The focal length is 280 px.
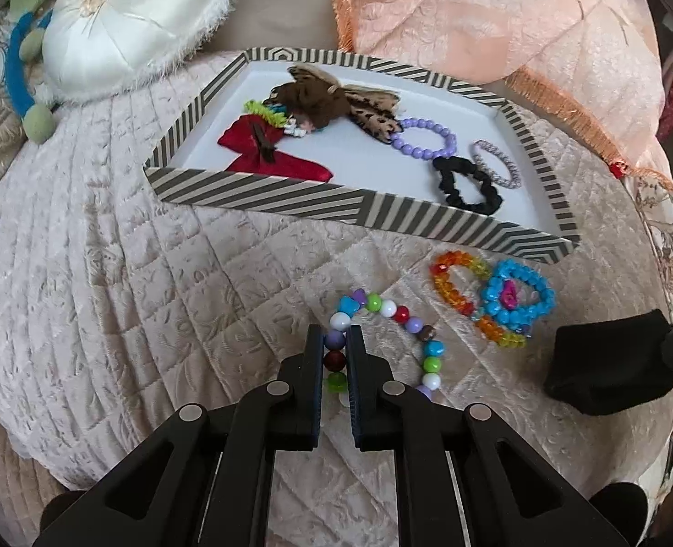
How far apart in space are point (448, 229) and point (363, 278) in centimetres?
6.5

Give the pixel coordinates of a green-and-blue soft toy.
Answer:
(17, 79)

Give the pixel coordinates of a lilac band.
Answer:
(496, 165)

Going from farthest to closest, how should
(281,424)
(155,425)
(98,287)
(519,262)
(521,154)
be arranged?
(521,154), (519,262), (98,287), (155,425), (281,424)

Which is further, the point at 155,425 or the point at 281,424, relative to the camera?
the point at 155,425

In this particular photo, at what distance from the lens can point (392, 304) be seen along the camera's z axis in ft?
0.506

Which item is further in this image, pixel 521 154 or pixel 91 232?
pixel 521 154

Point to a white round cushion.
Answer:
(130, 23)

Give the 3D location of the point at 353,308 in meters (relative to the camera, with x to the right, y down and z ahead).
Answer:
(0.009, 0.019, 0.151)

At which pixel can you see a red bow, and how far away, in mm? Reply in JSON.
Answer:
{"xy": [267, 151], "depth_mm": 179}

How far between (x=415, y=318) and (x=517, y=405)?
91mm

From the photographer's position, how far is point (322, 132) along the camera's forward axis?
224mm

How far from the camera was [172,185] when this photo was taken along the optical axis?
15.9 cm

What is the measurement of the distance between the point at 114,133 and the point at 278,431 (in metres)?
0.338

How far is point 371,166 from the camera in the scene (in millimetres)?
211

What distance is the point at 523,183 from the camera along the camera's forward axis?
0.234 metres

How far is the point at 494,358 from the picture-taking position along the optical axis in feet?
0.494

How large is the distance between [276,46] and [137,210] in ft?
1.325

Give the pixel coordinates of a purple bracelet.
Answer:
[423,140]

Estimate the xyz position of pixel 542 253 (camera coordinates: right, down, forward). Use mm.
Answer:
(163, -15, 180)

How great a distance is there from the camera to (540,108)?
13.45 inches

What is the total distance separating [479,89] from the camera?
0.860 ft

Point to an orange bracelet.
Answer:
[446, 284]
